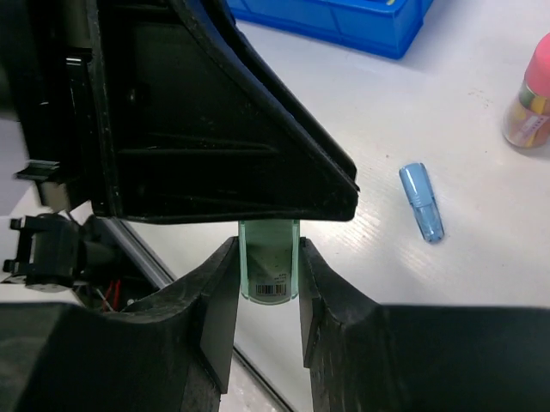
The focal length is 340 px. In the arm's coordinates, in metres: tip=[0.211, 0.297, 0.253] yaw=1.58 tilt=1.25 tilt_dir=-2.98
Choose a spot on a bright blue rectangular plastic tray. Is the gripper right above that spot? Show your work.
Bright blue rectangular plastic tray: pixel (381, 27)
Where the gripper would land: (269, 246)
Error right in the image ≈ 0.045 m
Error up in the image ≈ 0.278 m
Image right, in the arm's axes = (cos(yaw), sin(yaw)) = (cos(1.58), sin(1.58)) = (-0.009, 1.000)
Image up, in the arm's axes = (-sin(yaw), cos(yaw)) = (-1.000, -0.009)
Move = error right × image right + error up × image up = 0.045 × (-0.009, 1.000) + 0.278 × (-1.000, -0.009) = (-0.278, 0.042) m
Target = tip + move = (0.211, 0.297) + (-0.278, 0.042) = (-0.067, 0.339) m
Length of the move = √((-0.278)² + 0.042²) = 0.281 m
Lined up (within 0.02 m)? 0.281 ≥ 0.02, so no
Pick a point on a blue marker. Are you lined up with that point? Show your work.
Blue marker: pixel (413, 175)
Where the gripper would land: (269, 246)
Error right in the image ≈ 0.056 m
Error up in the image ≈ 0.113 m
Image right, in the arm's axes = (cos(yaw), sin(yaw)) = (cos(1.58), sin(1.58)) = (-0.009, 1.000)
Image up, in the arm's axes = (-sin(yaw), cos(yaw)) = (-1.000, -0.009)
Move = error right × image right + error up × image up = 0.056 × (-0.009, 1.000) + 0.113 × (-1.000, -0.009) = (-0.114, 0.055) m
Target = tip + move = (0.211, 0.297) + (-0.114, 0.055) = (0.097, 0.352) m
Length of the move = √((-0.114)² + 0.055²) = 0.127 m
Lined up (within 0.02 m)? 0.127 ≥ 0.02, so no
